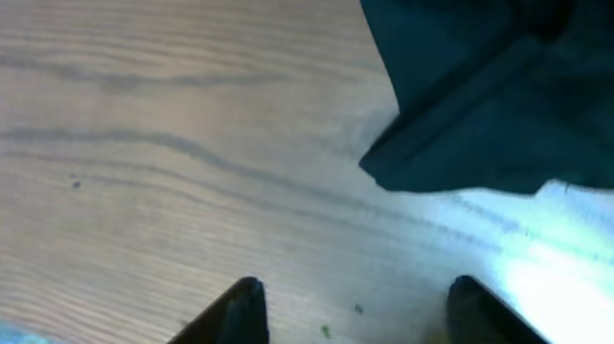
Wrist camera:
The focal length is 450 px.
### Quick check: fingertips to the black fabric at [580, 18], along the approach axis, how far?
About 13.8 cm.

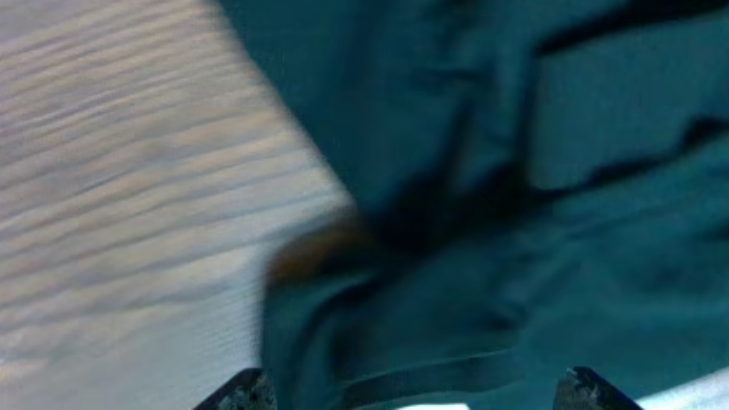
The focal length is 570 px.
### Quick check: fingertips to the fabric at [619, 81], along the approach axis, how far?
About 20.3 cm.

